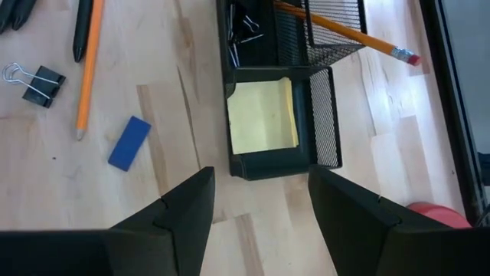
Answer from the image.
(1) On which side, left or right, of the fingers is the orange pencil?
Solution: left
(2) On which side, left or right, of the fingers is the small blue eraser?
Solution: left
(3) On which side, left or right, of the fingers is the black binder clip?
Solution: left
